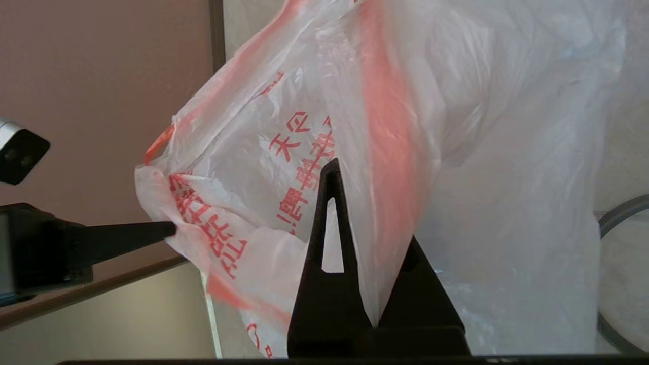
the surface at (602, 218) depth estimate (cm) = 43.3
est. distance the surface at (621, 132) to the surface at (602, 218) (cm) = 11.5
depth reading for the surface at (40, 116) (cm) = 55.4
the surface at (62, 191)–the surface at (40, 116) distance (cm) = 13.6
